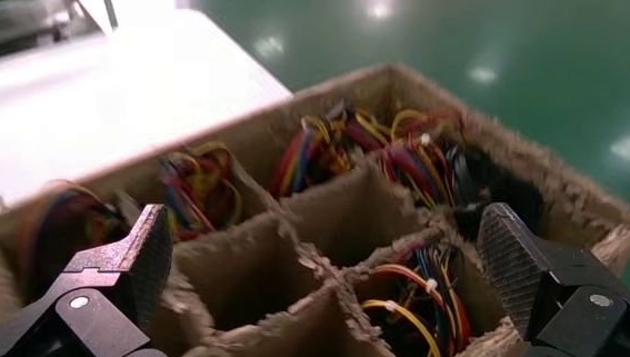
[request] The spot at pixel x=553, y=216 — depth in centimetres? No need to be exact.
[reply] 40 cm
[request] quick q: the spot at pixel x=486, y=316 farther from cam than the spot at pixel x=50, y=320? True or false?
[reply] true
[request] At what distance from the camera does the spot at pixel x=3, y=140 appear in centimetres? No need to be exact.
[reply] 75 cm
[request] In terms of distance from the camera, by what margin does the spot at pixel x=362, y=211 exceed the spot at pixel x=628, y=214 in centimetres? No need to be exact.
[reply] 8 cm
[request] Please report the distance between the lens and the spot at pixel x=389, y=70. In centimetres, please. No need to be exact.
[reply] 49 cm
[request] In three-dimensional space, how far apart are the spot at pixel x=3, y=140 and the spot at pixel x=50, y=320 in centimetres? No need to be exact.
[reply] 80 cm
[request] What's the as-the-crow-flies distance from the spot at pixel x=362, y=211 to the spot at pixel x=553, y=216 in centimetres? No need to be exact.
[reply] 15 cm
